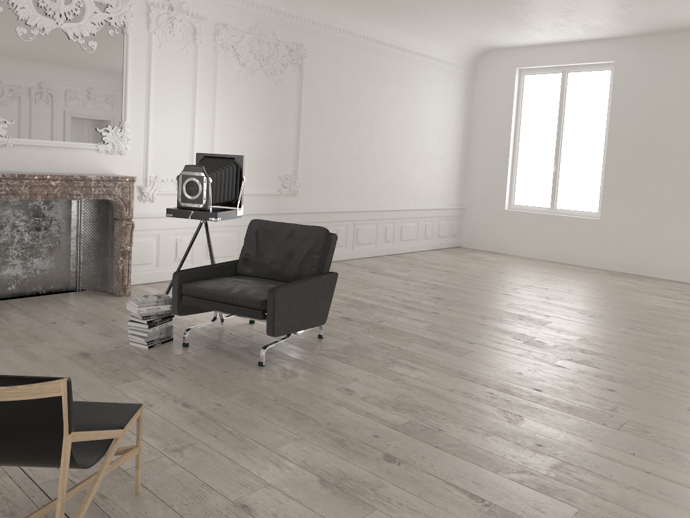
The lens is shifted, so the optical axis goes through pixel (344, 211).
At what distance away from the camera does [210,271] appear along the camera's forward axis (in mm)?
4933

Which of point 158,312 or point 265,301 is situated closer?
point 265,301

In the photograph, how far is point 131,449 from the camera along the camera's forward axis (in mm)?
2562

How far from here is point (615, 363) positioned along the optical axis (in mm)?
4899

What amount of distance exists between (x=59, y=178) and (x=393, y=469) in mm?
4190

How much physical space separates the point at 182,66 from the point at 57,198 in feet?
7.24

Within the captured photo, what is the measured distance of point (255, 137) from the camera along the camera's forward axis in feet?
25.6

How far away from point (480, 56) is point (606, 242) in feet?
13.7

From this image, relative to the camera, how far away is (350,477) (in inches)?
113

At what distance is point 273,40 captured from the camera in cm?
782

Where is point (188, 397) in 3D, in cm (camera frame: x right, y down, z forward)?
(-97, 115, 370)

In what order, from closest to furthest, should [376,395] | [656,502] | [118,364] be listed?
1. [656,502]
2. [376,395]
3. [118,364]

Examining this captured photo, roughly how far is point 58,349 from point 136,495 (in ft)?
7.21

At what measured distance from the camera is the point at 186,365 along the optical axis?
14.0 ft

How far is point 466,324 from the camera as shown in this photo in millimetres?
5871

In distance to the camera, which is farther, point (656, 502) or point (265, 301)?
point (265, 301)

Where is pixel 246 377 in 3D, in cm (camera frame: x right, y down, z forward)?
(-67, 114, 410)

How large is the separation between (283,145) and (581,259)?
5.61 m

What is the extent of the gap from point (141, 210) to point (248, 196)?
1508 millimetres

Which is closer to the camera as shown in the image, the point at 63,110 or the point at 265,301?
the point at 265,301

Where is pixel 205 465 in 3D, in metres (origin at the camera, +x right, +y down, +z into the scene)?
(-0.68, 1.23, 2.90)

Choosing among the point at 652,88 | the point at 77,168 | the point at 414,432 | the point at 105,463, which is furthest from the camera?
the point at 652,88

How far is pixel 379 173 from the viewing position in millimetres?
9754
